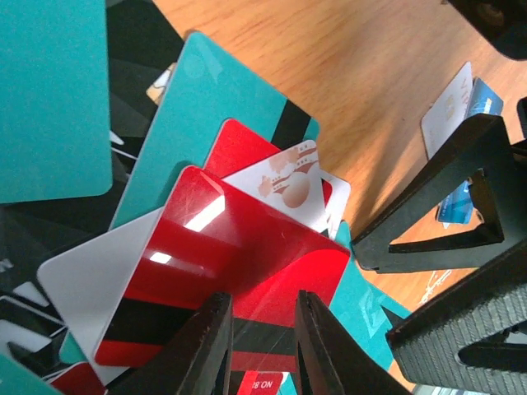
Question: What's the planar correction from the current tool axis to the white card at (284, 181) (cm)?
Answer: 0.7 cm right / 3.0 cm up

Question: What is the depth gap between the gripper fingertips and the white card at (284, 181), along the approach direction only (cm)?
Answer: around 2.6 cm

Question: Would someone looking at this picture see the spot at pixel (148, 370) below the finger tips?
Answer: yes

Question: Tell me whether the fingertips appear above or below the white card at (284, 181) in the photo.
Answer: below

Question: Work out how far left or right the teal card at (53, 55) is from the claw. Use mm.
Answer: 41 mm left

